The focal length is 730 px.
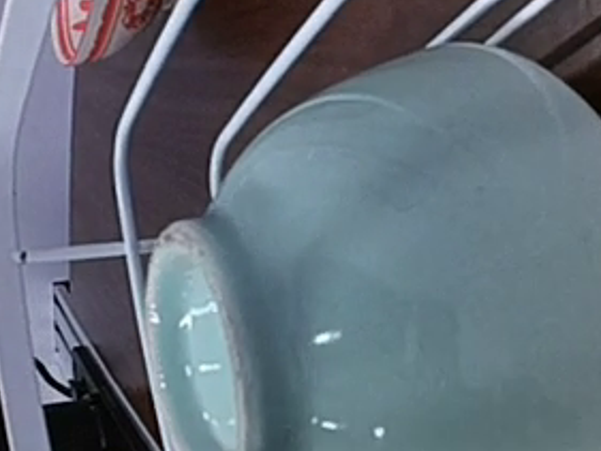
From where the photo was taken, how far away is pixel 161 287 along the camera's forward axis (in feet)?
0.466

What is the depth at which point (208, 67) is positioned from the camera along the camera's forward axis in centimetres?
33.8

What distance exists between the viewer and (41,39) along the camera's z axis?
14.9 centimetres

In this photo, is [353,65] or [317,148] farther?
[353,65]

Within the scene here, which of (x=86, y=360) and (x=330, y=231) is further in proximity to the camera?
(x=86, y=360)

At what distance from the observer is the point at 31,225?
64.7 cm

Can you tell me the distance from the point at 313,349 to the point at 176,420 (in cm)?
4.9

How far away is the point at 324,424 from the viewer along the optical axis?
4.28 inches

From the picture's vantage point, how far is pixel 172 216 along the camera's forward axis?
38.9 cm

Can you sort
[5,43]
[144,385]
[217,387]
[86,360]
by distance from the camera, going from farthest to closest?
[86,360] > [144,385] > [5,43] > [217,387]

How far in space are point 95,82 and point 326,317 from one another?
0.465m

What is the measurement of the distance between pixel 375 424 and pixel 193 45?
284 millimetres

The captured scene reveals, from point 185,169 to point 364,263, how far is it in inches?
10.63

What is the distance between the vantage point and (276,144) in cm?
13.1

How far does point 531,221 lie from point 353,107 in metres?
0.038

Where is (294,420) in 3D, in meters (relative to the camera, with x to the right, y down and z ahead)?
(-0.001, 0.030, 0.111)

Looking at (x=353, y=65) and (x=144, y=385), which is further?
(x=144, y=385)

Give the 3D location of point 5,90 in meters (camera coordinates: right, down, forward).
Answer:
(-0.072, -0.032, 0.165)

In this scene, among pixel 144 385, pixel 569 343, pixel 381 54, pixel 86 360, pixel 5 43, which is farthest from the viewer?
pixel 86 360

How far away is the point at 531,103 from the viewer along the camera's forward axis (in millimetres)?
117

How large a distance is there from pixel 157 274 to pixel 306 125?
42 mm

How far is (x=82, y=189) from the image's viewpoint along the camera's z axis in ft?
1.885

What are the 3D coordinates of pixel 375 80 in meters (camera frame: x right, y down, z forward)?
(0.014, -0.027, 0.134)
